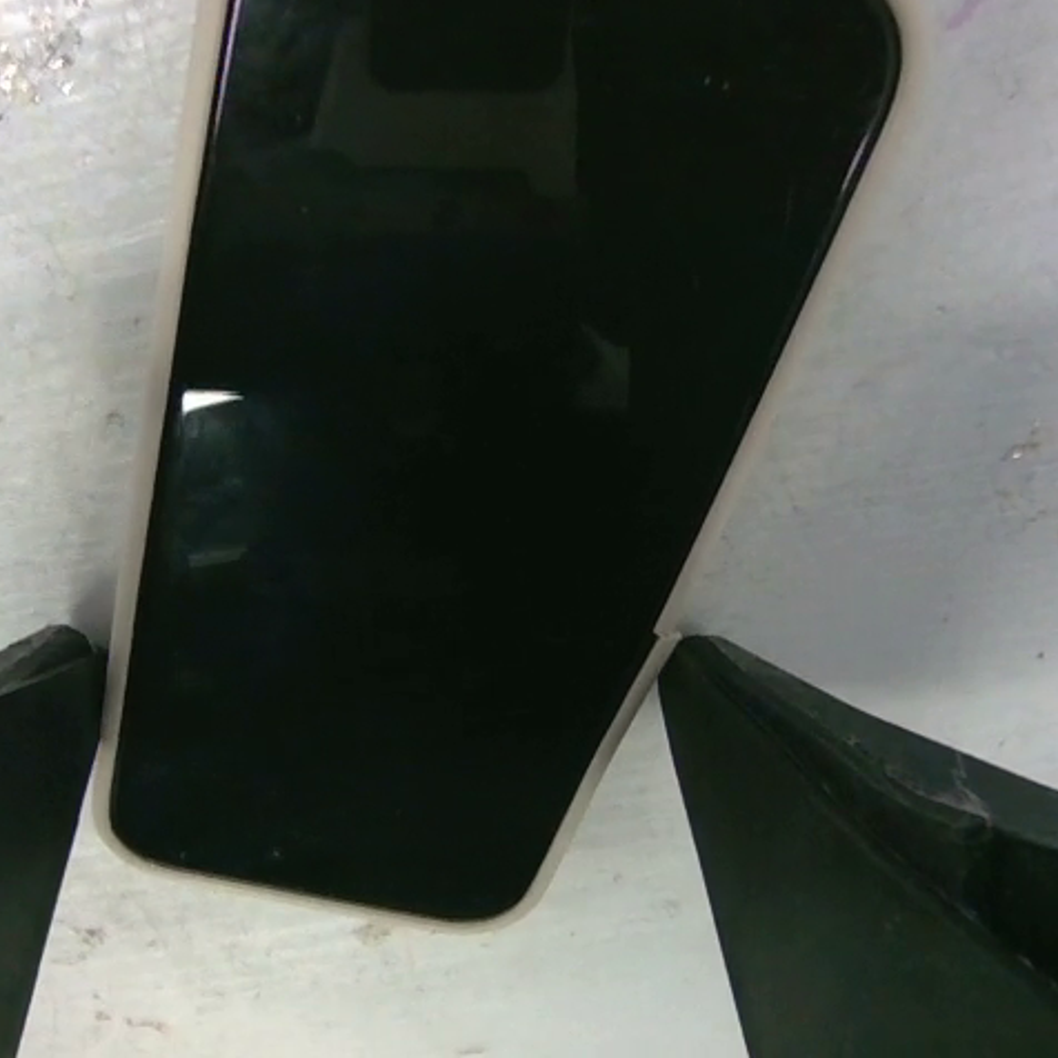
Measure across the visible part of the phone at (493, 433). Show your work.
Actual size: about 7.4 cm
Edge pixels: (157, 386), (727, 466)
Size in the image = sqrt((727 - 157)^2 + (466 - 386)^2) = 576 px
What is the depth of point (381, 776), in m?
0.149
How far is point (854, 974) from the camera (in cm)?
8.9
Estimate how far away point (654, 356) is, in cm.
11.8
